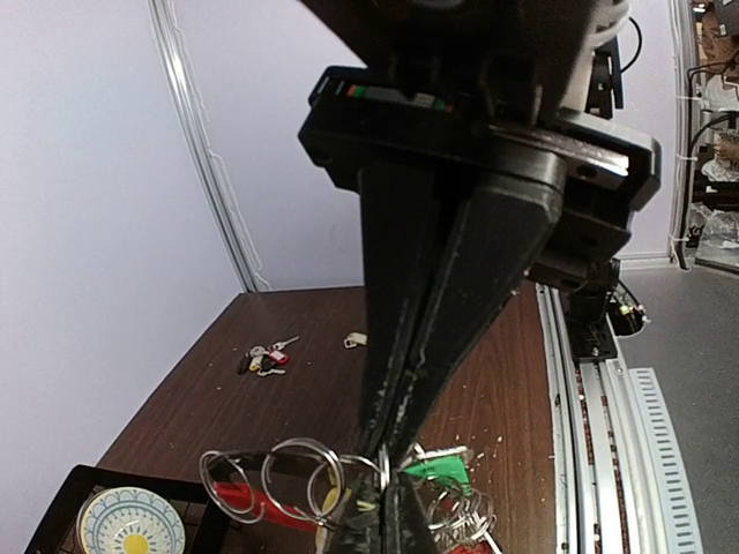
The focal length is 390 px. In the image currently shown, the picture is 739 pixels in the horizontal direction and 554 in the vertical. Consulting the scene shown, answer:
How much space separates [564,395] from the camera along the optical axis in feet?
1.54

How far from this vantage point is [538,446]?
411 millimetres

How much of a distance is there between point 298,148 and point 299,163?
0.110ft

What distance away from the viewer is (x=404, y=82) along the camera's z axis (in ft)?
0.29

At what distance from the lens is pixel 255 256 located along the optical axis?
963 millimetres

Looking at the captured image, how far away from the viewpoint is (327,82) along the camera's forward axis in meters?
0.10

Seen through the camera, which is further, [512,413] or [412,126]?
[512,413]

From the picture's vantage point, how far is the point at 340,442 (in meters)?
0.49

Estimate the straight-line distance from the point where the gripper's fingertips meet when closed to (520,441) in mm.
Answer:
394

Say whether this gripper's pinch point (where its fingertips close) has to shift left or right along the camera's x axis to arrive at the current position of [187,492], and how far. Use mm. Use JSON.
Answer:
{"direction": "left", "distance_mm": 234}

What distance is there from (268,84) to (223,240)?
0.41 meters

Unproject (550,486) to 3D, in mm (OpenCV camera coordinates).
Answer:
(186, 218, 361)

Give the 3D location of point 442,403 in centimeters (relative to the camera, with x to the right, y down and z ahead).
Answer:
(8.5, 15.7, 50.9)

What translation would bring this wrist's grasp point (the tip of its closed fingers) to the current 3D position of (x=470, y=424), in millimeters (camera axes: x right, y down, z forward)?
(114, 121, 374)

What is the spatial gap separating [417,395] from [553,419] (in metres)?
0.43

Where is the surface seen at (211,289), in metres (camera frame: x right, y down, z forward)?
(-0.405, 0.002, 0.875)

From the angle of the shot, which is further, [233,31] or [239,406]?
[233,31]

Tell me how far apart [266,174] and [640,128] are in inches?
30.82

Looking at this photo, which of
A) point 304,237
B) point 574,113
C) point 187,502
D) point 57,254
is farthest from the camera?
point 304,237

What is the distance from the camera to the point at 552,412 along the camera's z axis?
449 millimetres

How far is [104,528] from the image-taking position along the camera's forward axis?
310 mm

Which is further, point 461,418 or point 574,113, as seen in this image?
point 461,418

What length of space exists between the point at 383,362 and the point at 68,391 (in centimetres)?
67.3

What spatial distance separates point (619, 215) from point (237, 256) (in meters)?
0.97

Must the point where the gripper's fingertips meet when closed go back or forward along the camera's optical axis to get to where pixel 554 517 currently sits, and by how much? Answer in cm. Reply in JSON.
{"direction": "forward", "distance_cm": 23.4}

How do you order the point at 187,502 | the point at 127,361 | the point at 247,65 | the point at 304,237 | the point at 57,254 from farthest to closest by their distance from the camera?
the point at 304,237 > the point at 247,65 > the point at 127,361 > the point at 57,254 > the point at 187,502

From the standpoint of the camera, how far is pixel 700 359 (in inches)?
16.91
